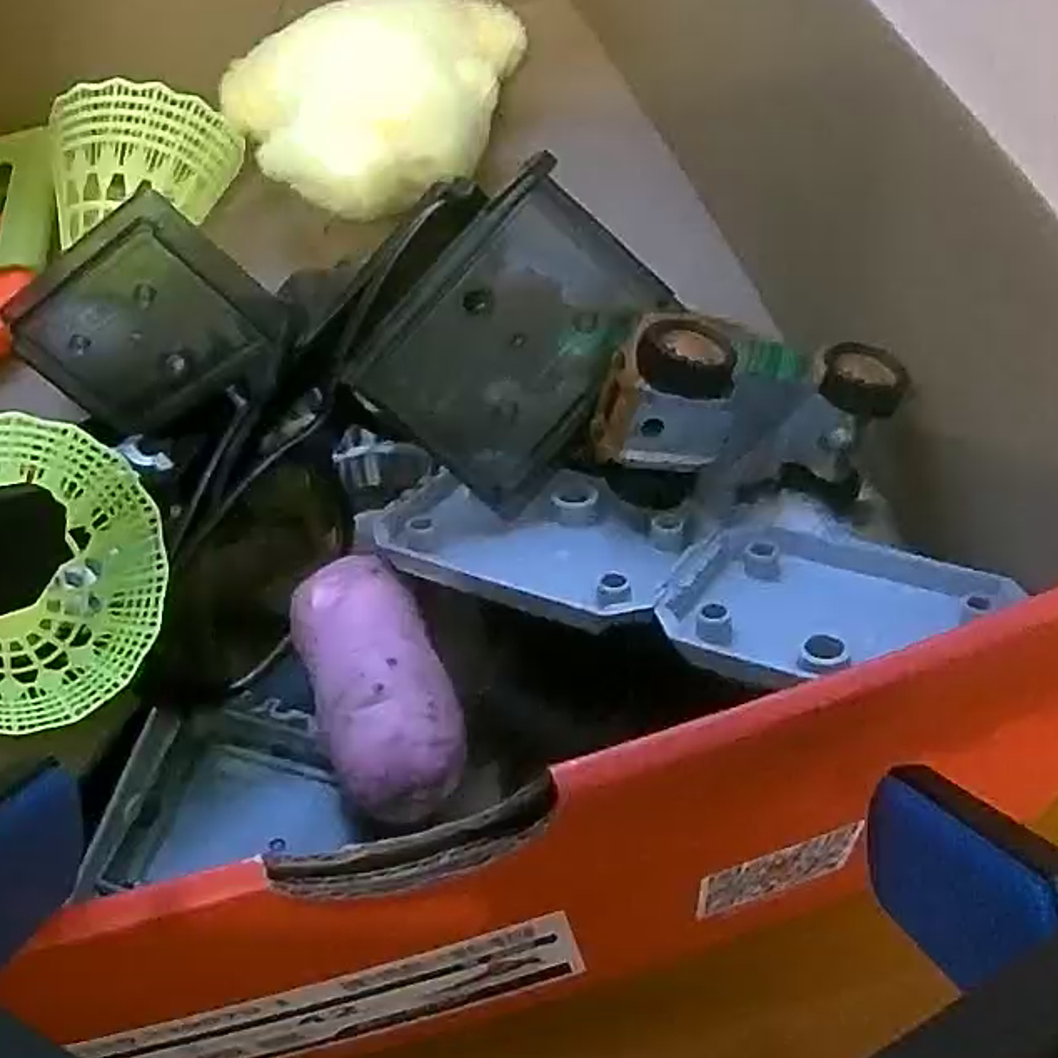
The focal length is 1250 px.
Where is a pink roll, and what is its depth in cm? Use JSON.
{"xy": [384, 698], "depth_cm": 23.7}
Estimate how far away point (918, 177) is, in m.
0.225
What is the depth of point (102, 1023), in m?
0.171
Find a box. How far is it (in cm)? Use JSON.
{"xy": [950, 27], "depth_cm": 21.7}
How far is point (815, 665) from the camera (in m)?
0.216
